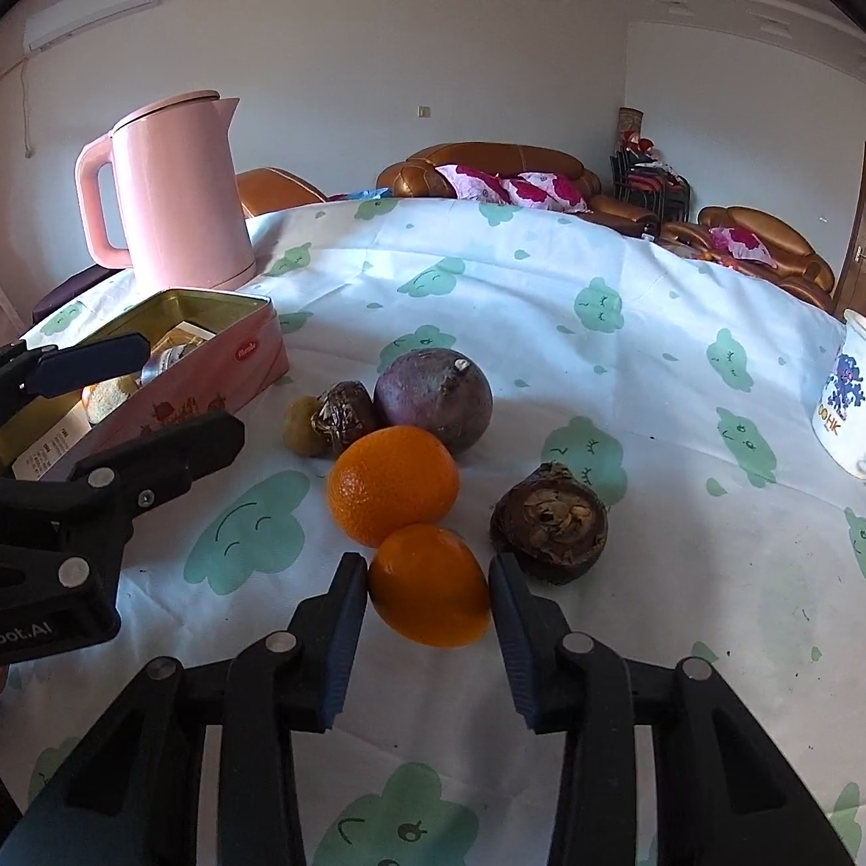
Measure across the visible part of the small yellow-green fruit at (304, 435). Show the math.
Real span ≈ 2.8 cm
Opposite edges: (295, 399), (310, 457)
Span in pixels = √((310 − 295)² + (457 − 399)²) = 60 px
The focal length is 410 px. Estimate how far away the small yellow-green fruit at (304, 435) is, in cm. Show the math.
Distance from the camera = focal length × real span / span in pixels = 410 × 2.8 / 60 = 19.1 cm
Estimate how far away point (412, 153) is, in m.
2.230
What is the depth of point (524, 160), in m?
2.394
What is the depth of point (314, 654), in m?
0.075
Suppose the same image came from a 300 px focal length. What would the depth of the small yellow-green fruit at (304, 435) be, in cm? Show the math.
Distance from the camera = focal length × real span / span in pixels = 300 × 2.8 / 60 = 14.0 cm
